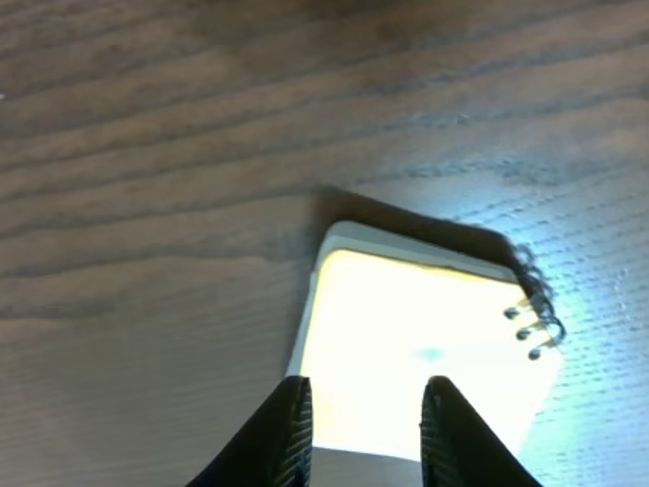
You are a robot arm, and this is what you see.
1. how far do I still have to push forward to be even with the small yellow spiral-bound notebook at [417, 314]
0.054 meters.
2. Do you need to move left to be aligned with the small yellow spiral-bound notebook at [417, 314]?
No.
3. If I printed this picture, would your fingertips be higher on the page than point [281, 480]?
Yes.
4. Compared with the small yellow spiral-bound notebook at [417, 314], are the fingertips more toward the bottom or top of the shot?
Bottom.
